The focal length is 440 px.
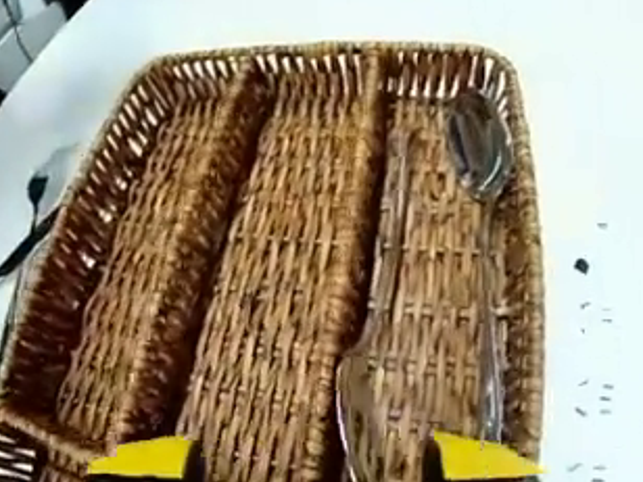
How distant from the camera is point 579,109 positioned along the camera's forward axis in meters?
0.27

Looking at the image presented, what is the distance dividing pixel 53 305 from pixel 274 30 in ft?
0.97

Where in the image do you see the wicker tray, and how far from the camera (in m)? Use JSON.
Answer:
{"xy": [165, 153], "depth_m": 0.299}

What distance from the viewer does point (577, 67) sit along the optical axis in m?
0.29

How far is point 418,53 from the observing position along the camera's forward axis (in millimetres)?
251

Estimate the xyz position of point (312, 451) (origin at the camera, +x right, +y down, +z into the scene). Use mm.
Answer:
(-3, 83, 160)

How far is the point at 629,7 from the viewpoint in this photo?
0.33m

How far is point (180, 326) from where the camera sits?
0.21 metres

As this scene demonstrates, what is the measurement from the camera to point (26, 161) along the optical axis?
0.35 metres

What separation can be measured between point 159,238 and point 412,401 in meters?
0.18

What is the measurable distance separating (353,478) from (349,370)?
5.0 cm

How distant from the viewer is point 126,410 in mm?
172

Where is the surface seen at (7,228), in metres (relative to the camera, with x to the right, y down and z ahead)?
(-0.270, -0.011, 0.310)

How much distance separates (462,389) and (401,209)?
0.337 ft

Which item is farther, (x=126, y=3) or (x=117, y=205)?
(x=126, y=3)

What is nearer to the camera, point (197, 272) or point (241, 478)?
point (241, 478)

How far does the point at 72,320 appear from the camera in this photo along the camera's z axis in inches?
9.23

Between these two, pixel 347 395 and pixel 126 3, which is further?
pixel 126 3
